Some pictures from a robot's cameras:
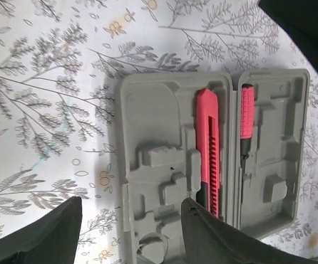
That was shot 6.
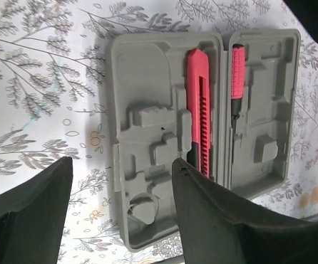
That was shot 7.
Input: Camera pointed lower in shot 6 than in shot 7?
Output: No.
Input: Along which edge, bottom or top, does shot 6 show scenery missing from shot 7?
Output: Top.
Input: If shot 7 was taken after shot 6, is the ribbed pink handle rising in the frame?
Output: Yes.
